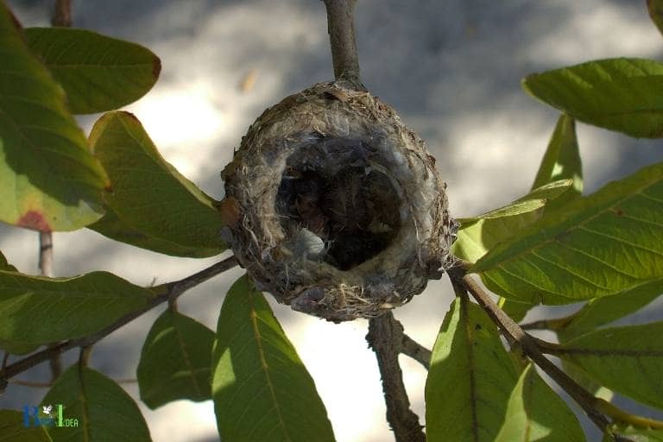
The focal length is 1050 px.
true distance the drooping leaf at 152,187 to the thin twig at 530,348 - 7 centimeters
